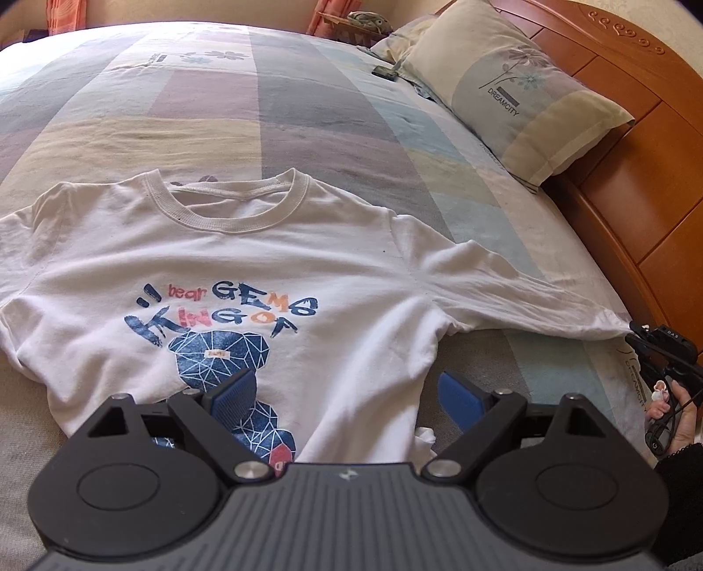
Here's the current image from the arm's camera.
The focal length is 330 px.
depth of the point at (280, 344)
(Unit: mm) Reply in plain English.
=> 222 millimetres.
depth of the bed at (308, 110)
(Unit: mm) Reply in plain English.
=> 488 millimetres.
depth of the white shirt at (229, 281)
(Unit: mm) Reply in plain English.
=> 254 millimetres.
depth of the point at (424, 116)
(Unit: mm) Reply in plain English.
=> 696 millimetres.
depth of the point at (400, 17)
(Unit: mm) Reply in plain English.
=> 1597 millimetres.
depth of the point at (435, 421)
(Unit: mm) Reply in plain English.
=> 244 millimetres.
